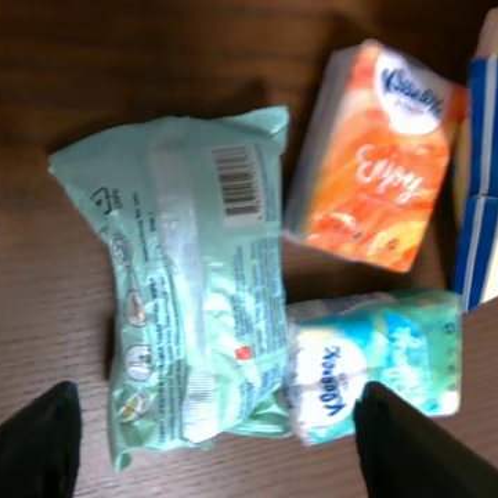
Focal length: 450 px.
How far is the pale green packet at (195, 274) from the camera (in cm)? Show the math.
Physical span ≈ 10.9 cm
Endpoints: (164, 119), (228, 431)
Apparent span = √((228 - 164)² + (431 - 119)²) = 318 px
Depth = focal length · physical span / apparent span = 450 · 10.9 / 318 = 15.4 cm
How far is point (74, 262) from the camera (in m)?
0.164
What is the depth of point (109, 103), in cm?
15.7
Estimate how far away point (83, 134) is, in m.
0.157
